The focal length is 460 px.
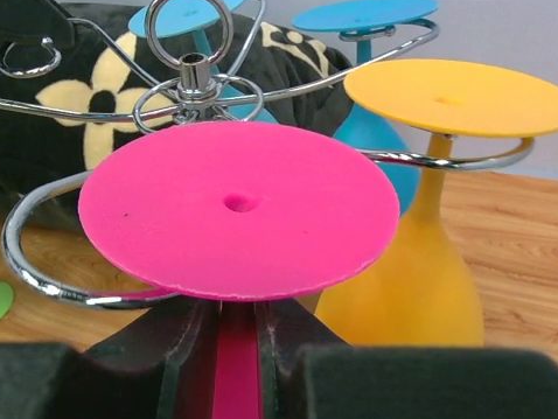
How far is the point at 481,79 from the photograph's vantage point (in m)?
0.174

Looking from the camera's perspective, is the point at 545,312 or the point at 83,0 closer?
the point at 545,312

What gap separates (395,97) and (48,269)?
1.764 feet

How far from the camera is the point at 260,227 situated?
100 millimetres

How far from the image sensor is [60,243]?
0.598 m

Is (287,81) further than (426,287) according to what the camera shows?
Yes

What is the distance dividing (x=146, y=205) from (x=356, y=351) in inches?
3.05

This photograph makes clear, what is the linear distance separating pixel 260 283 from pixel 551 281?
1.792 feet

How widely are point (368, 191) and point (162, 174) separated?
0.168 feet

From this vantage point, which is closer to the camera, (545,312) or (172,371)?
(172,371)

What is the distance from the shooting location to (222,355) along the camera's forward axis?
114mm

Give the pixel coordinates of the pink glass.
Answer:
[238,209]

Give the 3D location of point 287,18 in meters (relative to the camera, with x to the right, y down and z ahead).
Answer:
(0.012, -0.274, 0.648)

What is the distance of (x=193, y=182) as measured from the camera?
4.42 inches

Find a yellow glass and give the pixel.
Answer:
[447, 107]

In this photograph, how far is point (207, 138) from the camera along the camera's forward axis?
0.131 metres

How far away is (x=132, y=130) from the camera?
1.432 ft

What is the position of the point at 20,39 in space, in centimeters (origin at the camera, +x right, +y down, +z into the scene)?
(-13.7, -9.1, 23.3)

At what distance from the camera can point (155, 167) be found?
11.6 cm
